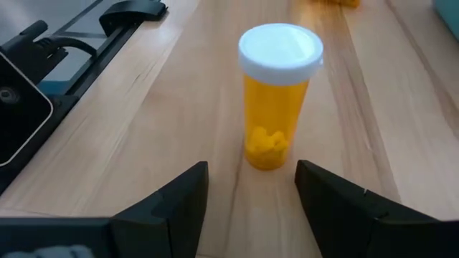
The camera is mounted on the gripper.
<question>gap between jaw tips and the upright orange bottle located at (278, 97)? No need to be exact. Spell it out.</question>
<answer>five centimetres</answer>
